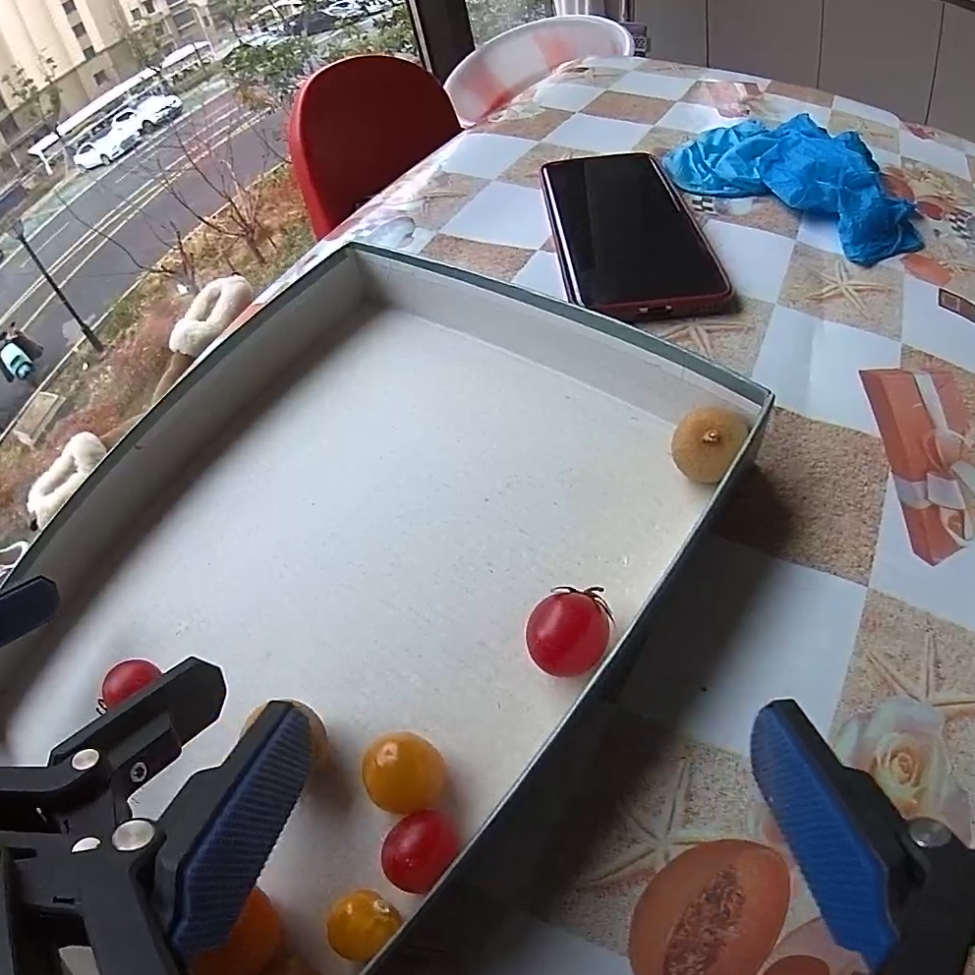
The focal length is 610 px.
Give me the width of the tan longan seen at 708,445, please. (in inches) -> 0.8 in
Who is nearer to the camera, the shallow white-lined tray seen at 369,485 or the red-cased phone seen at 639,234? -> the shallow white-lined tray
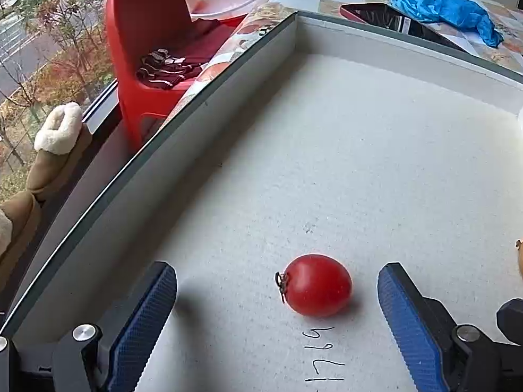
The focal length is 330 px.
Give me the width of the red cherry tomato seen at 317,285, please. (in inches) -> 1.0 in
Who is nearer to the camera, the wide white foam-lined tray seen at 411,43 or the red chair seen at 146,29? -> the wide white foam-lined tray
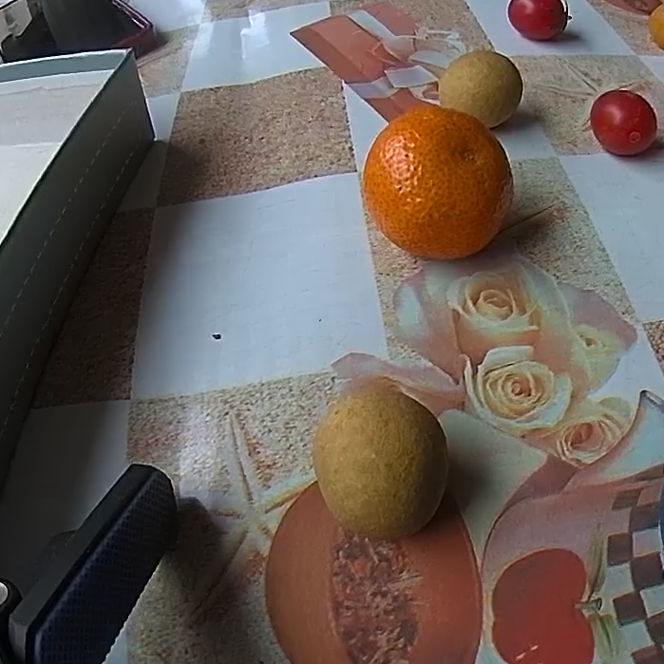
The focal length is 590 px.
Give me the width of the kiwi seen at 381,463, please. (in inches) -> 1.1 in
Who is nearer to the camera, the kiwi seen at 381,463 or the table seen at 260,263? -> the kiwi
